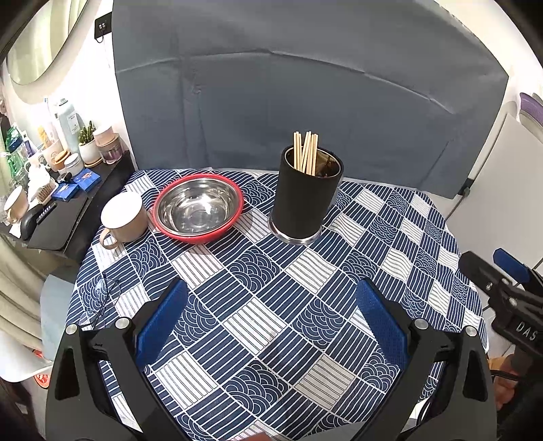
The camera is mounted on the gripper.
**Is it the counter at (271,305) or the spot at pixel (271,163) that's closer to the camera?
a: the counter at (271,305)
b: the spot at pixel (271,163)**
a: the counter at (271,305)

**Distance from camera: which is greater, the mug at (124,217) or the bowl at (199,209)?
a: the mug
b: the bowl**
b: the bowl

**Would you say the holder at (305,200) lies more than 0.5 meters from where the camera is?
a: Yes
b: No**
b: No

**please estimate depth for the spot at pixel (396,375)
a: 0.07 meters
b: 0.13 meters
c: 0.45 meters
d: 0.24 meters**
d: 0.24 meters

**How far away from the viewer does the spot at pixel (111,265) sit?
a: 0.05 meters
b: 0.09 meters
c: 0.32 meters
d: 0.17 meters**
c: 0.32 meters

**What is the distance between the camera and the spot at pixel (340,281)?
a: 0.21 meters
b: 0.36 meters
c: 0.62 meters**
b: 0.36 meters

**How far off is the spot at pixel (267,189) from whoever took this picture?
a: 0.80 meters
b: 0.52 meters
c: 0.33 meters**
b: 0.52 meters

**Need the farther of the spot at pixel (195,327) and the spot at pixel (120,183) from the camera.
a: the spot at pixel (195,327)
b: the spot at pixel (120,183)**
b: the spot at pixel (120,183)

